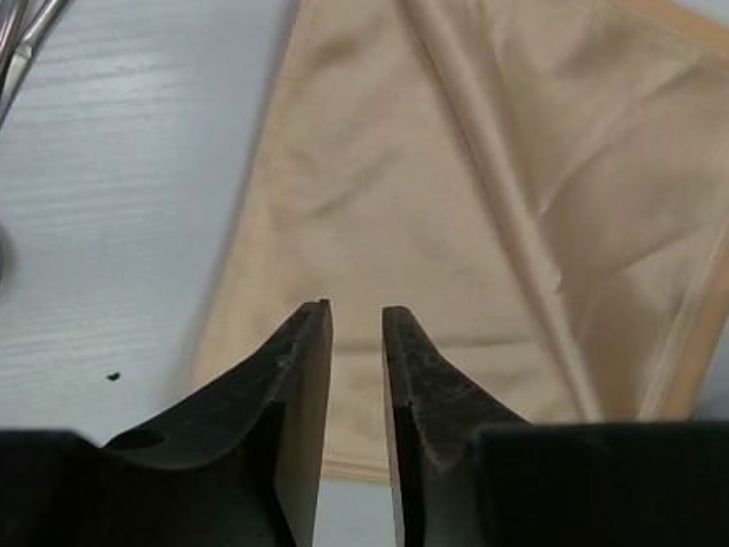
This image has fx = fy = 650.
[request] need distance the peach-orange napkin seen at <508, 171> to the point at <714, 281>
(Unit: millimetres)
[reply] about 133 mm
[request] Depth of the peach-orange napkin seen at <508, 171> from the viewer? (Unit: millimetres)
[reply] about 288 mm
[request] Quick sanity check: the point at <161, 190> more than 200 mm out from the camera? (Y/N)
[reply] Y
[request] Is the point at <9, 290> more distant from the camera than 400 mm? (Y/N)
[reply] N
